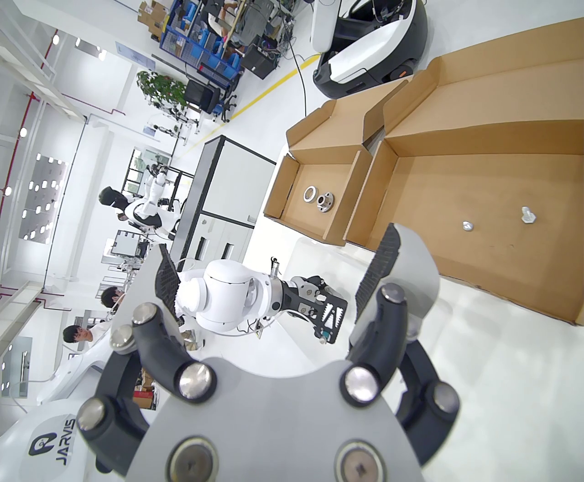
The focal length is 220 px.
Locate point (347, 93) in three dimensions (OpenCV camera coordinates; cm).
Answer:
(45.4, -95.7, 143.2)

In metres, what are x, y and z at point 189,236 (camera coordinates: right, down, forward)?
(-0.422, 0.007, 1.008)

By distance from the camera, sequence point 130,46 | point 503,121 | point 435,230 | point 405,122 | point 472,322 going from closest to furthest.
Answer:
point 503,121, point 472,322, point 435,230, point 405,122, point 130,46

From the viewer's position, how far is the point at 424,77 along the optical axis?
43.1 cm

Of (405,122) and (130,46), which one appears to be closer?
(405,122)

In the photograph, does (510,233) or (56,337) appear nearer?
(510,233)

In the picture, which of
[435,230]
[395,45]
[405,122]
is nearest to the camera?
[435,230]

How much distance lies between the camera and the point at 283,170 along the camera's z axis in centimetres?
72.2

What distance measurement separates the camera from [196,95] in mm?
3397

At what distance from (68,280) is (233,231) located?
6.267m

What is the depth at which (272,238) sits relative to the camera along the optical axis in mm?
778

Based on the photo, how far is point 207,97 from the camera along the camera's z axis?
3.430 m

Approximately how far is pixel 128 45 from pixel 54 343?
21.087 ft

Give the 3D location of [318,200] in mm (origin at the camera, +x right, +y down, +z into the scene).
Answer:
(100, -93, 596)

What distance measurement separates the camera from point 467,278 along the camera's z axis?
0.306 meters

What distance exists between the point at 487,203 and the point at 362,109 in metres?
0.464

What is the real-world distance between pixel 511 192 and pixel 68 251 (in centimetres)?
707.9

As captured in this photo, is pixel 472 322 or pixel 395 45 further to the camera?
pixel 395 45

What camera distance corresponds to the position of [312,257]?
1.933 feet

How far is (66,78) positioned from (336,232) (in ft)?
22.673

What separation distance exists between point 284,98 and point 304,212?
8.282ft

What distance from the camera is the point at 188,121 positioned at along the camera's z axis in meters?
4.360

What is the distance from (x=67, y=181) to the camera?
4.801 meters
